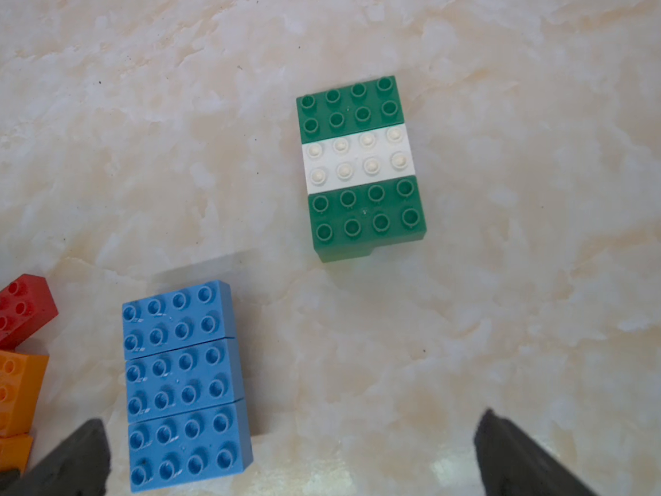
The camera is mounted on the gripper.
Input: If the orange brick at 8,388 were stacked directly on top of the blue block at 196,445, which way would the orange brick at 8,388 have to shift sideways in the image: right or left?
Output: right
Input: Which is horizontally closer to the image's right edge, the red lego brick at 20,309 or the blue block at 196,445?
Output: the blue block
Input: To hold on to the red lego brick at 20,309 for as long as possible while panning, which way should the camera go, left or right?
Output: left
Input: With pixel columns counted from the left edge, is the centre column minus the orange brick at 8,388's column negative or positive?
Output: positive
